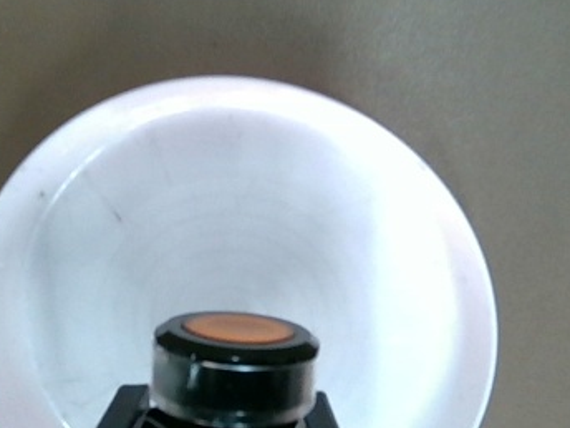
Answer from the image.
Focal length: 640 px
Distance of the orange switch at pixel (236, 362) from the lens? 12.9 cm
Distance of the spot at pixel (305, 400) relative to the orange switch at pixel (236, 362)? 1.9 cm
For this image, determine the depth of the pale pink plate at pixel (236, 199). 22.0 cm
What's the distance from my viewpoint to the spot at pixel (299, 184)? 21.8 cm
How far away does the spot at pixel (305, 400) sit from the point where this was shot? 13.7 cm
